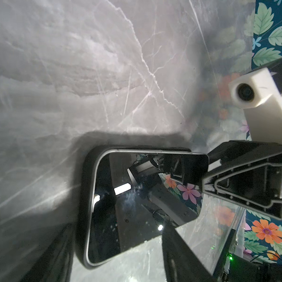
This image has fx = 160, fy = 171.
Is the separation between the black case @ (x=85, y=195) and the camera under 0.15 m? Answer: yep
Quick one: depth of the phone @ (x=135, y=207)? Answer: approx. 0.119 m
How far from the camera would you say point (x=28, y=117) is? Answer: approx. 0.070 m
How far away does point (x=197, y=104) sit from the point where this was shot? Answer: approx. 0.229 m
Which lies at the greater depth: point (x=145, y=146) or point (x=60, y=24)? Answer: point (x=145, y=146)
